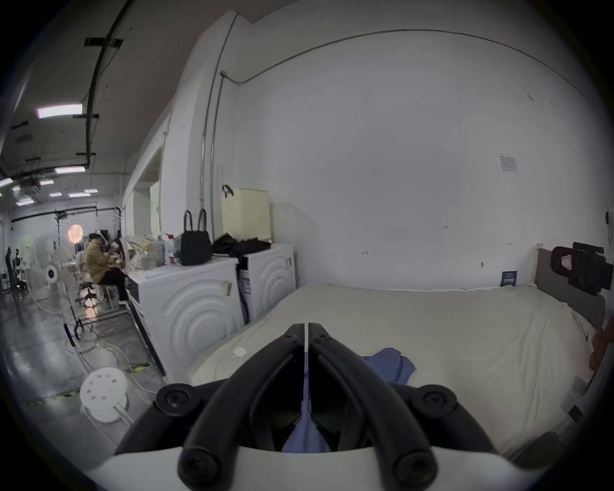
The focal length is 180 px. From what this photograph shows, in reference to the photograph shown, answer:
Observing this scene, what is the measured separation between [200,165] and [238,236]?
97.8cm

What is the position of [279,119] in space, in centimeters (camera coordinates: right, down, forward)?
(-29.0, -133.2, 159.8)

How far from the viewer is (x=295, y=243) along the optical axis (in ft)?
5.563

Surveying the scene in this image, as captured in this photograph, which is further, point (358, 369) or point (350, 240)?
point (350, 240)

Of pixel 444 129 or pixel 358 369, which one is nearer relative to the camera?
pixel 358 369

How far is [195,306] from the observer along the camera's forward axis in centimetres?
73.1

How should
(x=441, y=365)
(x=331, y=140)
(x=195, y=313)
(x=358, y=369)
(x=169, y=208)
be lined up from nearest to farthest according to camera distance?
1. (x=358, y=369)
2. (x=441, y=365)
3. (x=195, y=313)
4. (x=331, y=140)
5. (x=169, y=208)

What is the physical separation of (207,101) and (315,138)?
1.414 meters

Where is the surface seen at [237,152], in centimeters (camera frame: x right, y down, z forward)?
(-84.4, -113.6, 192.0)

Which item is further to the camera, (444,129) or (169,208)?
(169,208)

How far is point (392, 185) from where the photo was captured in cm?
123.0

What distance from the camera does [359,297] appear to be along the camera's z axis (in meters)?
1.126

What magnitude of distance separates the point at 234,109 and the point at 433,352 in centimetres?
292.2

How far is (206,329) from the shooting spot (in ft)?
2.520

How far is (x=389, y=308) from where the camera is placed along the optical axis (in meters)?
0.934

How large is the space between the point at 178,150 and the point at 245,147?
2.604 ft

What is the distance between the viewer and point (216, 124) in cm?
162.5

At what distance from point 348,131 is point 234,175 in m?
1.392

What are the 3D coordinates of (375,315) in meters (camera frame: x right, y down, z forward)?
(0.363, 0.369, 0.871)

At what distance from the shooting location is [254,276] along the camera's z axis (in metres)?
1.101

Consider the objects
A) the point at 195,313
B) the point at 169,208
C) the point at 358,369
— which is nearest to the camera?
the point at 358,369

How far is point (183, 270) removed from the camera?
70.6cm

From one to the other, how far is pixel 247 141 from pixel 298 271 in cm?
159.4
